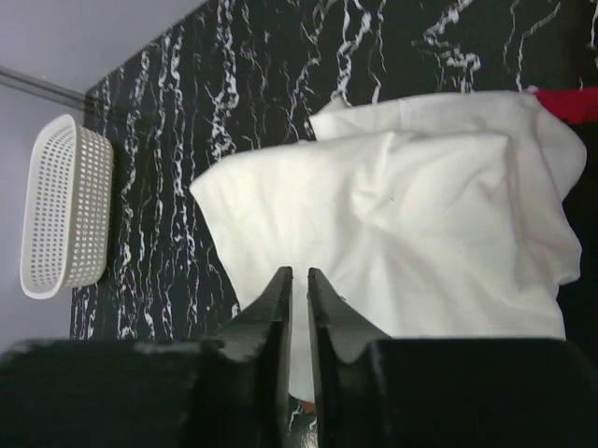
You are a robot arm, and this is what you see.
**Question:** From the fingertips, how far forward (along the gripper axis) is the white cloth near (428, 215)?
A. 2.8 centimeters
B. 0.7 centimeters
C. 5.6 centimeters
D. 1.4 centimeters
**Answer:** C

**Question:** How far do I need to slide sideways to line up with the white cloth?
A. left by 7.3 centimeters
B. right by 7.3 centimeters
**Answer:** B

